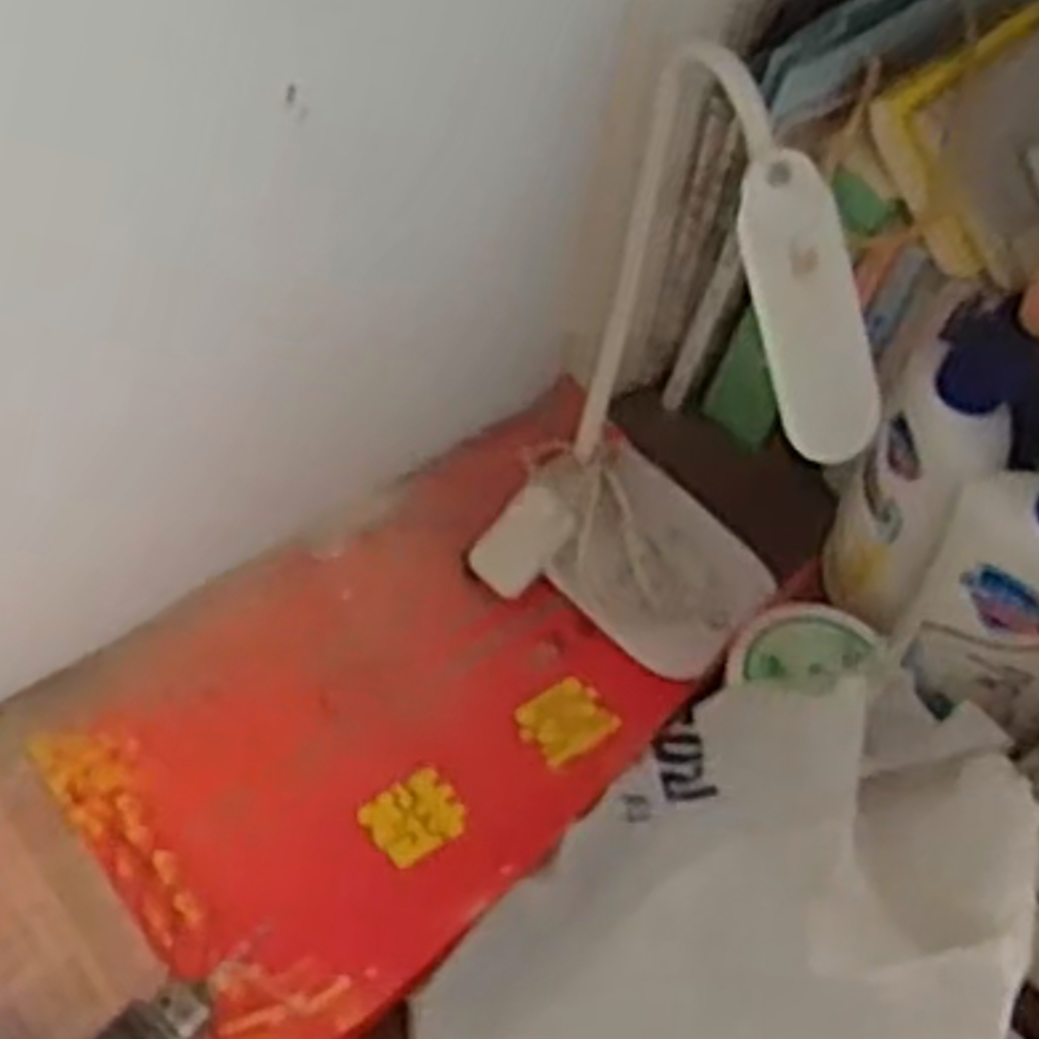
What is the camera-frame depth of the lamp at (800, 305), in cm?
82.3
